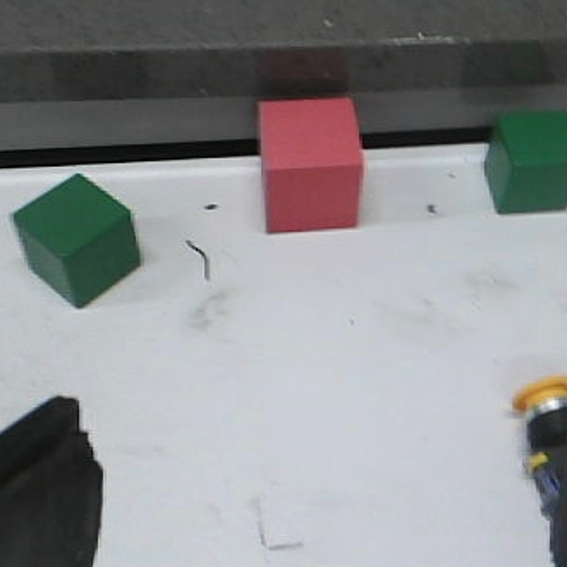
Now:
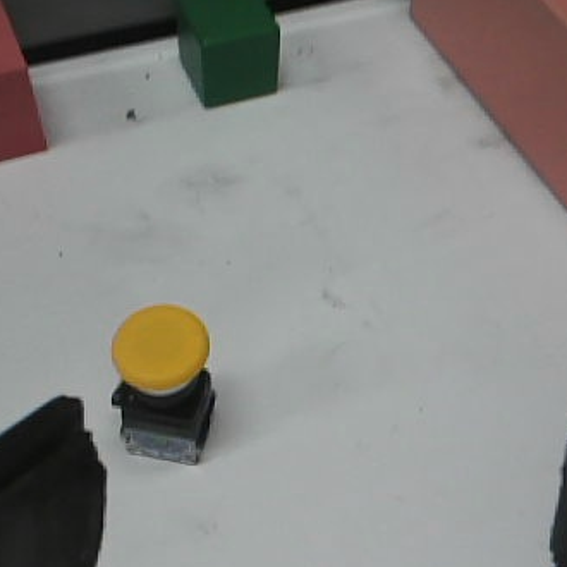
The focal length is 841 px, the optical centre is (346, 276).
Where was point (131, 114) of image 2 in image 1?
[432, 208]
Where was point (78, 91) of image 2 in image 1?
[390, 179]
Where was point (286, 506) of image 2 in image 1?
out of view
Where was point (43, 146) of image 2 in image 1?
[353, 224]
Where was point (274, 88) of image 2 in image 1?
[564, 206]
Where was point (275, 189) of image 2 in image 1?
[549, 303]
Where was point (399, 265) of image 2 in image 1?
out of view
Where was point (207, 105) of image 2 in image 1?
[500, 211]
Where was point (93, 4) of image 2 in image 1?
[421, 107]
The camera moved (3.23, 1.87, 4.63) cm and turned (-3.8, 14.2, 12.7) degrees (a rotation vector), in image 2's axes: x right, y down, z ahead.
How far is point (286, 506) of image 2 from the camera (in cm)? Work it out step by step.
Match in image 1: out of view, so can't triangulate
Estimated depth ≈ 36.6 cm
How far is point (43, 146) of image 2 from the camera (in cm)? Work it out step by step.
Match in image 1: (353, 224)
Lens distortion: small
With the camera's turn undone = (353, 224) rotated by (3.8, -14.2, -12.7) degrees = (123, 189)
Parallax in x = 123 - 43 = 80 px
Pixels from centre = 123 - 346 = -223 px
Depth = (focal length · move right - pixels from centre · move ahead) / parallax = (841 · 3.23 - (-223) · 4.63) / 80 = (2716.43 - (-1032.49)) / 80 = 3748.92 / 80 = 46.9 cm
